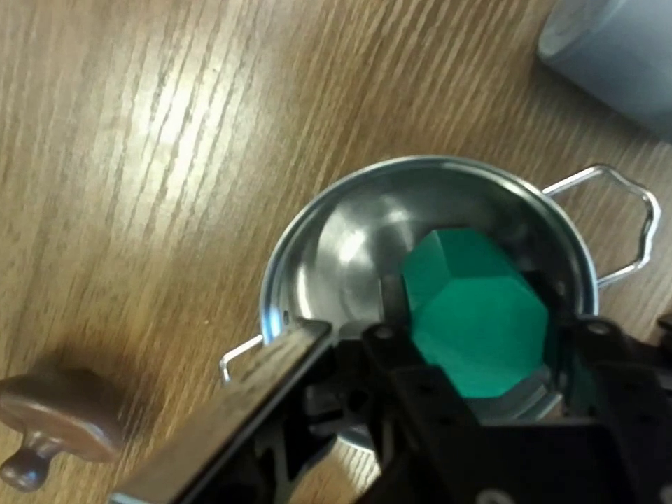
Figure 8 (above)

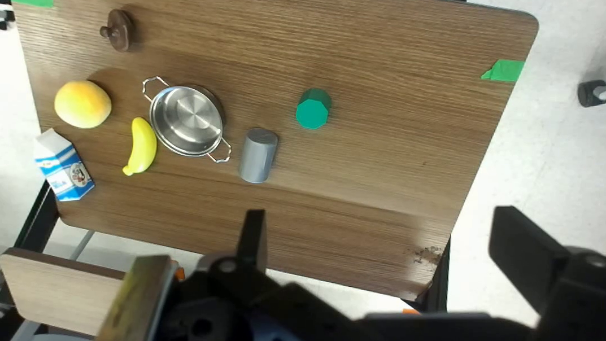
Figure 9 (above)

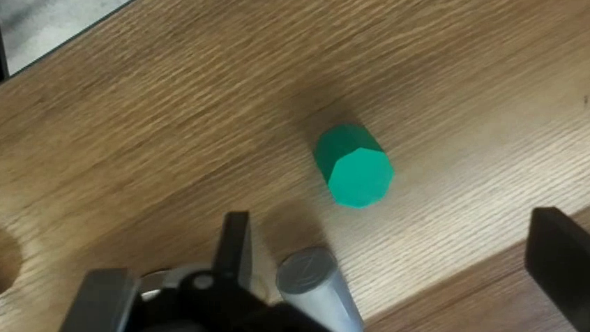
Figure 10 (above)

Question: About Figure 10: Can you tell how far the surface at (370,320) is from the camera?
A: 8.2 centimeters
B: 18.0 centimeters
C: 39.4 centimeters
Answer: C: 39.4 centimeters

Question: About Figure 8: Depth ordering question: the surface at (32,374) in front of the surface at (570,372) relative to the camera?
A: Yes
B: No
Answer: B: No

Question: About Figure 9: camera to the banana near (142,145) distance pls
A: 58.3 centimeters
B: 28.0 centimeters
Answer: A: 58.3 centimeters

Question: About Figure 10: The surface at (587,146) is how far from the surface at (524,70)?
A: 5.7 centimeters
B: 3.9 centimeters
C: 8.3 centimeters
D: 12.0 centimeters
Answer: C: 8.3 centimeters

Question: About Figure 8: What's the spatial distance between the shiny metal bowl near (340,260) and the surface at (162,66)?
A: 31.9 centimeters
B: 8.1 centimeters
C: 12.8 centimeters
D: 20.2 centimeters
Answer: B: 8.1 centimeters

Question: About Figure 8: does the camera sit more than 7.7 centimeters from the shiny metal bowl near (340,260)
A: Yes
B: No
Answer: A: Yes

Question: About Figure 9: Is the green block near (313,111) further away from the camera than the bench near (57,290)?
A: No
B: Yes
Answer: A: No

